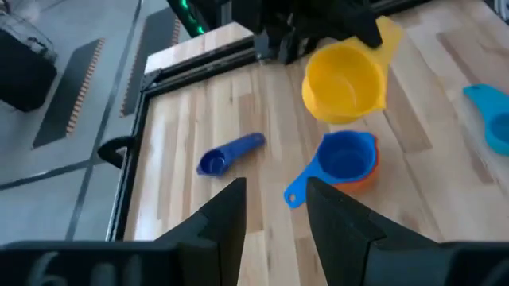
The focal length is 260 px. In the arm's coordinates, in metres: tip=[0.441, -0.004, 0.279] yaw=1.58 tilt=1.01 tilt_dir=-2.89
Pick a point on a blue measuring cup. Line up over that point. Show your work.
Blue measuring cup: pixel (490, 99)
Going straight down, the gripper lands at: (346, 279)
Offset right in the image ~ 0.237 m
Offset up in the image ~ 0.206 m
Image right, in the arm's axes = (cos(yaw), sin(yaw)) = (cos(1.58), sin(1.58)) = (-0.009, 1.000)
Image up, in the arm's axes = (-sin(yaw), cos(yaw)) = (-1.000, -0.009)
Move = offset right * image right + offset up * image up = 0.237 * (-0.009, 1.000) + 0.206 * (-1.000, -0.009) = (-0.208, 0.235) m
New position = tip + move = (0.441, -0.004) + (-0.208, 0.235) = (0.233, 0.231) m
Length of the move = sqrt((-0.208)**2 + 0.235**2) = 0.314 m
Lined up before moving (within 0.02 m)? 0.314 >= 0.02, so no
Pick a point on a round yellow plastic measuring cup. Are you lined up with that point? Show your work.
Round yellow plastic measuring cup: pixel (345, 79)
Going straight down, the gripper lands at: (346, 279)
Offset right in the image ~ 0.047 m
Offset up in the image ~ 0.144 m
Image right, in the arm's axes = (cos(yaw), sin(yaw)) = (cos(1.58), sin(1.58)) = (-0.009, 1.000)
Image up, in the arm's axes = (-sin(yaw), cos(yaw)) = (-1.000, -0.009)
Move = offset right * image right + offset up * image up = 0.047 * (-0.009, 1.000) + 0.144 * (-1.000, -0.009) = (-0.144, 0.046) m
New position = tip + move = (0.441, -0.004) + (-0.144, 0.046) = (0.297, 0.042) m
Length of the move = sqrt((-0.144)**2 + 0.046**2) = 0.151 m
Lined up (within 0.02 m)? 0.151 >= 0.02, so no
